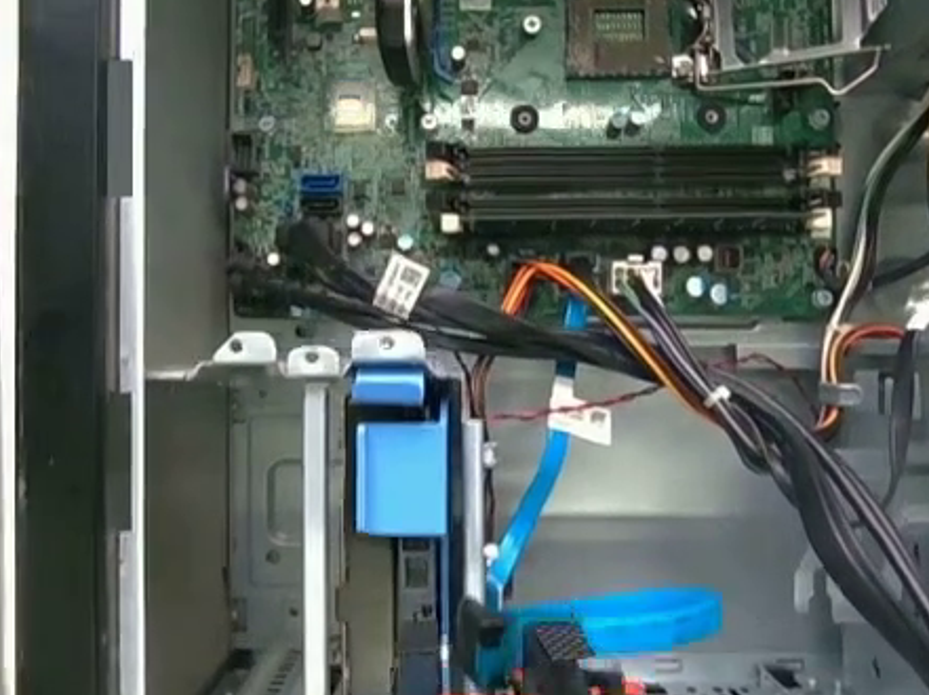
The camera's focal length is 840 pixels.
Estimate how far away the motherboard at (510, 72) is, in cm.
33.3
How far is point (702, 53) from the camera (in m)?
0.335
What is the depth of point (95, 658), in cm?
18.4
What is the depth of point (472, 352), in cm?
28.4
